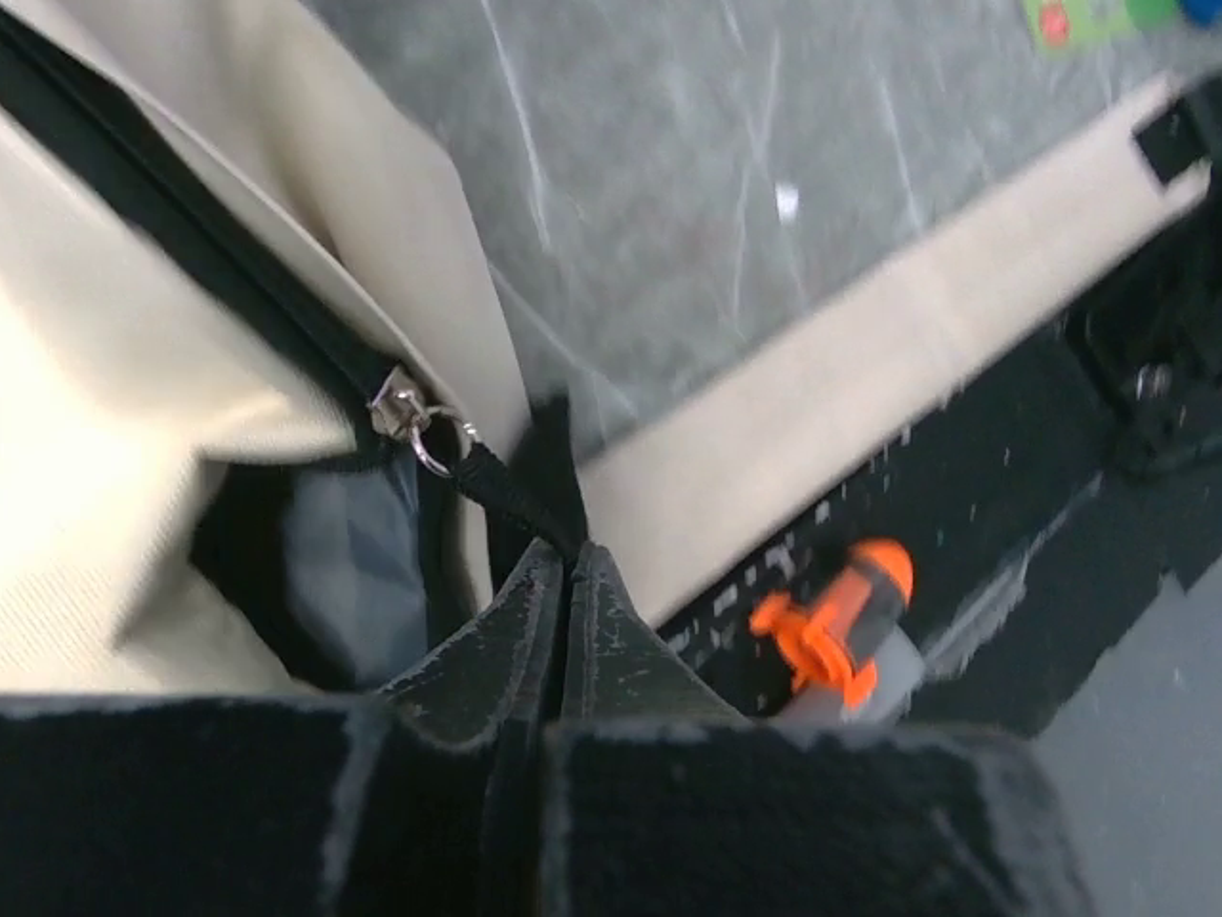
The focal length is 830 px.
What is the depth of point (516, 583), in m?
0.117
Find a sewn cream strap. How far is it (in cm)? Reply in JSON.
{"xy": [695, 488], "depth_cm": 24.9}
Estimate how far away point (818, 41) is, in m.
0.268
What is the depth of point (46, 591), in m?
0.149
